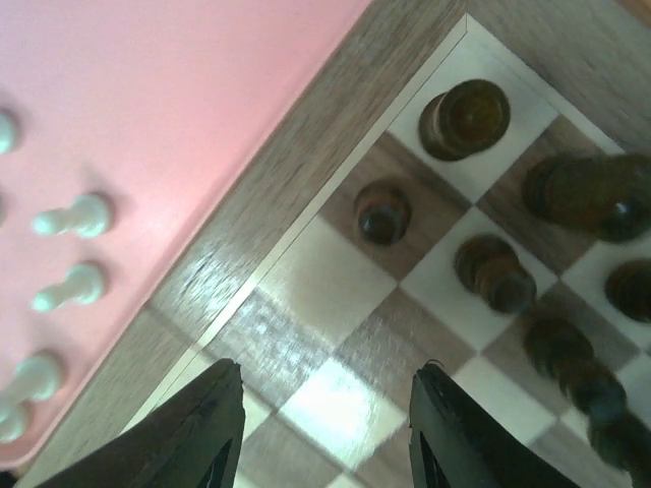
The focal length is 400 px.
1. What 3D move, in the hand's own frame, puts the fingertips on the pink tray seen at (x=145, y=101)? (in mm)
left: 64 mm, then up: 57 mm, then forward: 71 mm
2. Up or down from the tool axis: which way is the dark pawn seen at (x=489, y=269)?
up
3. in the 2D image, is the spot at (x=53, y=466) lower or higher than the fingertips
lower
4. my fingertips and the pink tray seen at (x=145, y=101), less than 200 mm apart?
yes
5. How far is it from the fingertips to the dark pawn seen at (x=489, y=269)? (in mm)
about 46 mm
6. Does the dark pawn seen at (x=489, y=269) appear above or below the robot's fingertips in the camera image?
above
